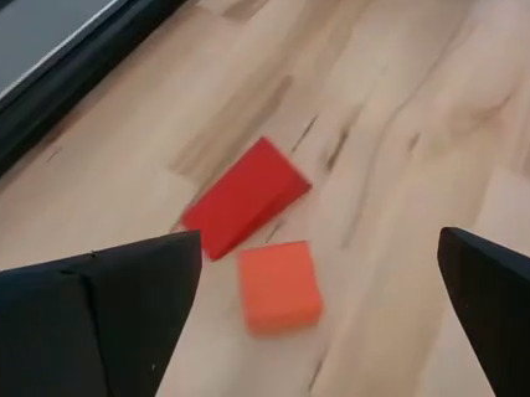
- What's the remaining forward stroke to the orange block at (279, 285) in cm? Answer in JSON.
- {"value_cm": 3.5}
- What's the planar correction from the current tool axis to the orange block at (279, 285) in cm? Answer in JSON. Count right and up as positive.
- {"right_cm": -1.2, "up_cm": -3.7}
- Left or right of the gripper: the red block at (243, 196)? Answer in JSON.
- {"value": "left"}
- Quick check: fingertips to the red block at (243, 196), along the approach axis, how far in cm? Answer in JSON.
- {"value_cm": 8.3}
